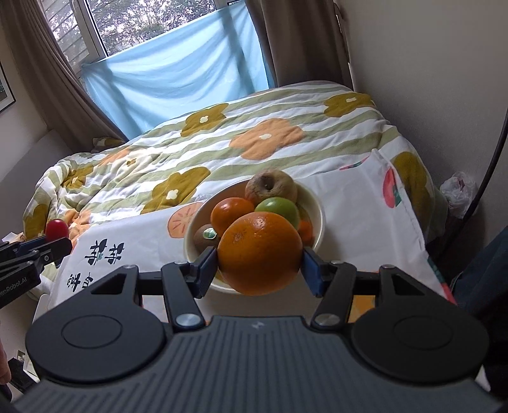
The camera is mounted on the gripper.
> Quick check: is the orange at pixel 260,250 less than 64 millimetres wide? Yes or no?
yes
> For a robot that picked up the bowl at pixel 307,199, which way would it carry it to reach the white plastic bag at pixel 459,190, left or right in the frame?
right
> Which horizontal direction in the frame leads the white plastic bag at pixel 459,190 to the orange at pixel 260,250?
left
